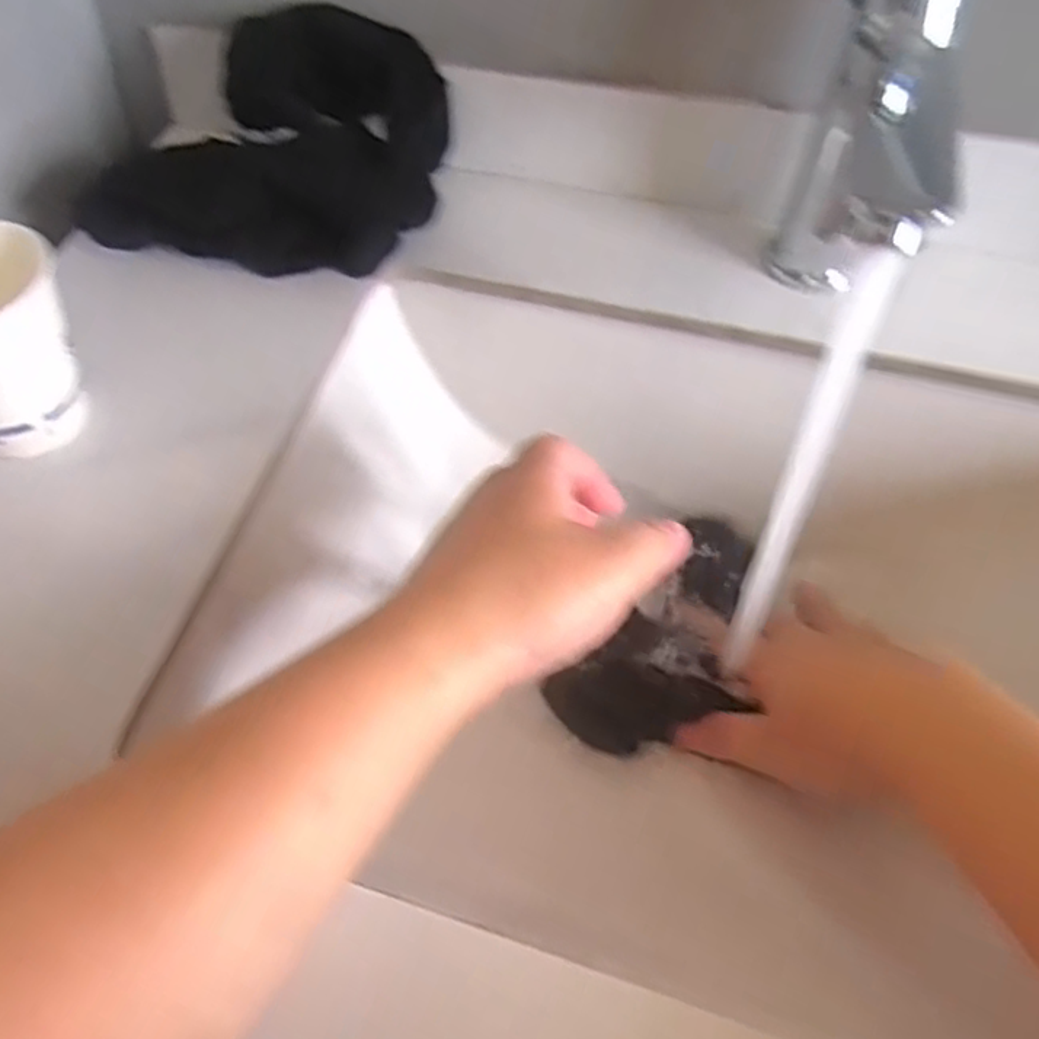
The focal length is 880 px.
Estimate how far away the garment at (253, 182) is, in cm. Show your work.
Edge pixels: (81, 194), (437, 194)
Physical span ≈ 19.2 cm
Apparent span = 437 - 81 = 356 px
Distance = focal length · physical span / apparent span = 880 · 19.2 / 356 = 47.5 cm
